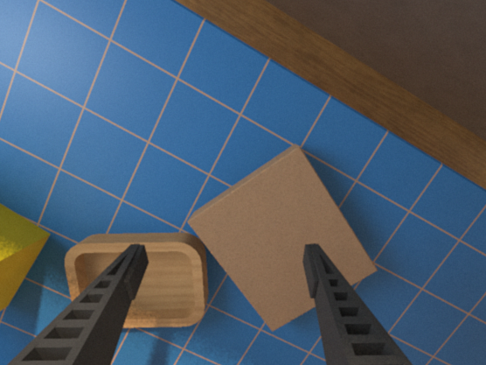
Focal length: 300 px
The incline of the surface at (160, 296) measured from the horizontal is 0°.
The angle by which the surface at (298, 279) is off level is 0°.
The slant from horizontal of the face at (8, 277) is 90°.
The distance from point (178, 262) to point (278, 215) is 3.9 inches.
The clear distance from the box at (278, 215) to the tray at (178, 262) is 0.4 inches.
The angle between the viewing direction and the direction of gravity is 11°.
